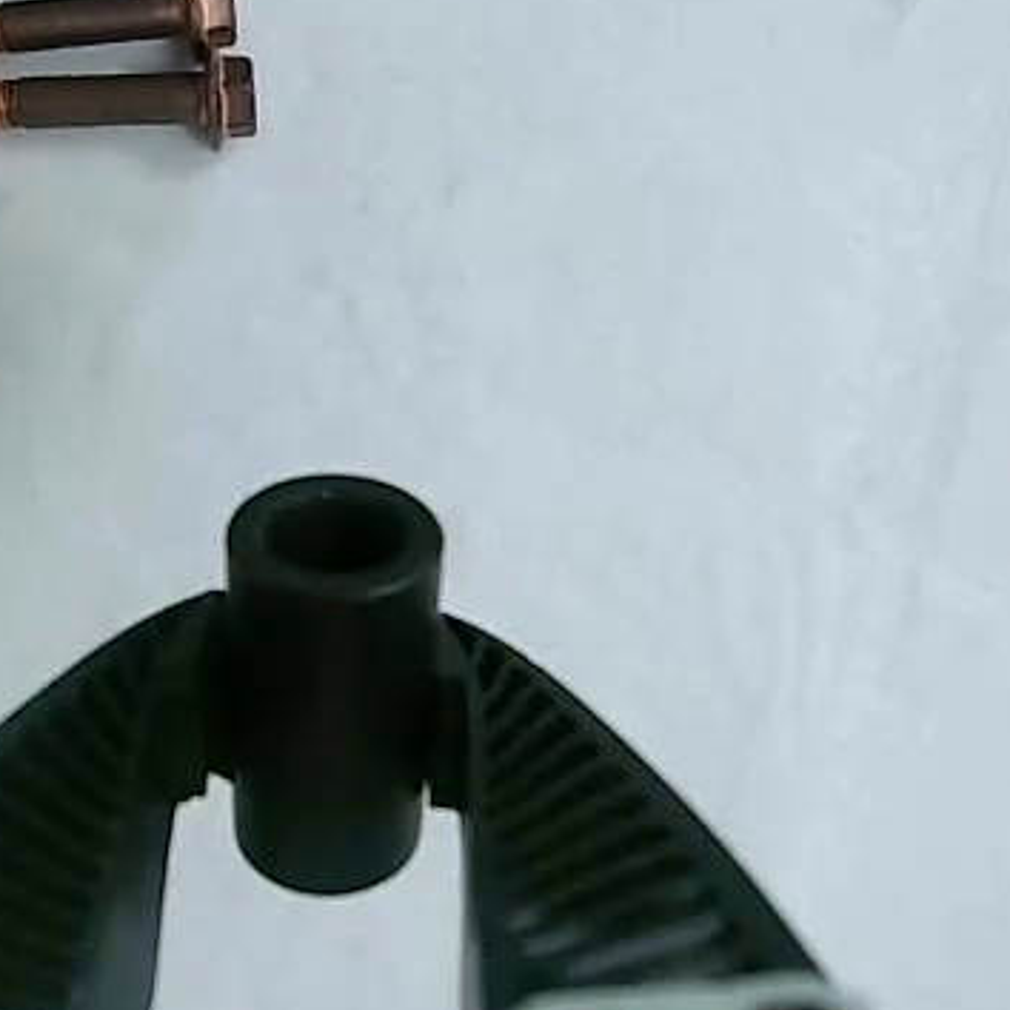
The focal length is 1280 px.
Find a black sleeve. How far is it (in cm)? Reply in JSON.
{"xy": [332, 680], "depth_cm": 12.3}
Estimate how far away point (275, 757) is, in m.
0.129
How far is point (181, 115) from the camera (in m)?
0.249
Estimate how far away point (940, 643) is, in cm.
26.3
